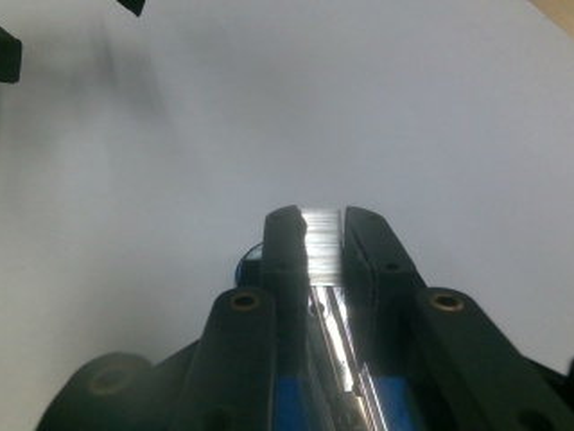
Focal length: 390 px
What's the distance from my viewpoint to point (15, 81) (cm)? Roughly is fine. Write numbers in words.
Eighteen centimetres.
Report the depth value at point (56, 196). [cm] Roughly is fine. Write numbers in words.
Twenty-one centimetres.
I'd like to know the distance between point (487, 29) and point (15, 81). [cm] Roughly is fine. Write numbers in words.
Thirty centimetres.
